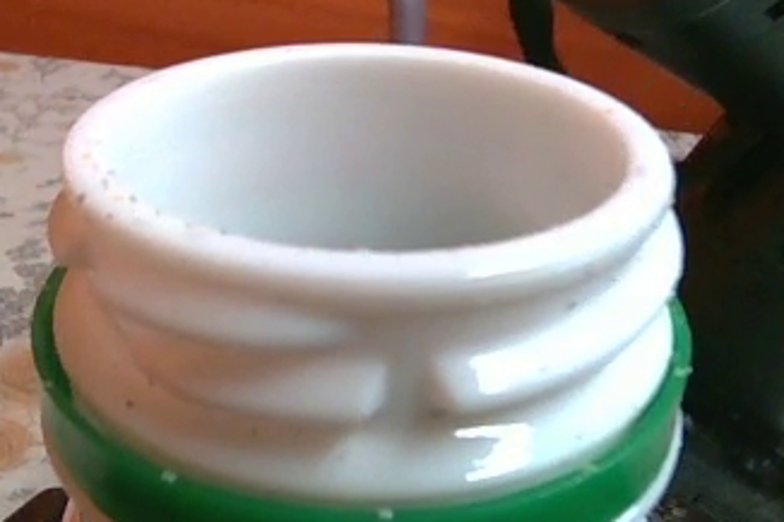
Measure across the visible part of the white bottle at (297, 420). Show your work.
Real span ≈ 4.2 cm
Edge pixels: (45, 417), (680, 427)
Span in the image = √((680 - 45)² + (427 - 417)²) = 635 px
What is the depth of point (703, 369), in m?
0.193
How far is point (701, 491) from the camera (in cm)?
17.4
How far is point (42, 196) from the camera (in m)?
0.490
